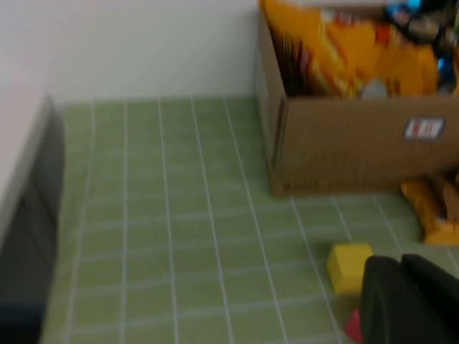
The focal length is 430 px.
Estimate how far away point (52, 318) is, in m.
0.416
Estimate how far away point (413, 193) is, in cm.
50.4
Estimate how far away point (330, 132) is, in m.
0.429
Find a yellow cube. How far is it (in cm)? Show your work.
Position in the image: (350, 267)
Edges: (349, 243), (349, 294)
Size in pixels = 294 - 243 = 51 px
Physical size ~ 5.0 cm
Depth = focal length * physical size / size in pixels = 430 * 5.0 / 51 = 42.2 cm
